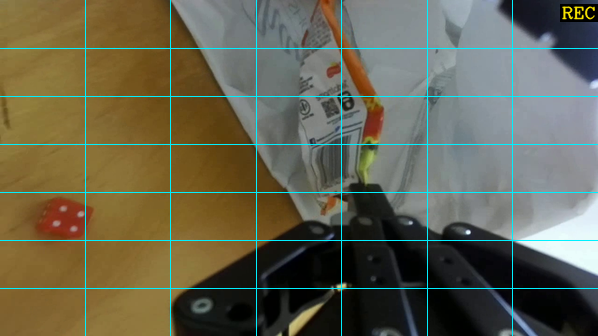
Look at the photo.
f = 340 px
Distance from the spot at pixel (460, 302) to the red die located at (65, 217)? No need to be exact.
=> approx 160 mm
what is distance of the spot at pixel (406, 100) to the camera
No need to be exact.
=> 384 mm, roughly.
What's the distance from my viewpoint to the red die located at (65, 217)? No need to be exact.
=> Maybe 153 mm.
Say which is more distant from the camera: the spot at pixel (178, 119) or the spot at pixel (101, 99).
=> The spot at pixel (178, 119), I'd say.
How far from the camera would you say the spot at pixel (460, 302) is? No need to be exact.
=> 80 mm from the camera.
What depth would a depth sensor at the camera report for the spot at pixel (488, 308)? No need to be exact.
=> Looks like 76 mm.
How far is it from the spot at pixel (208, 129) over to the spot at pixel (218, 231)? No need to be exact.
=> Around 69 mm.
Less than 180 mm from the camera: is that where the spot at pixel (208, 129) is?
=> no
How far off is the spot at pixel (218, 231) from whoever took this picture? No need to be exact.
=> 228 mm or so.
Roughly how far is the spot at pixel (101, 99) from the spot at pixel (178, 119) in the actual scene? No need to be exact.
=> Close to 45 mm.
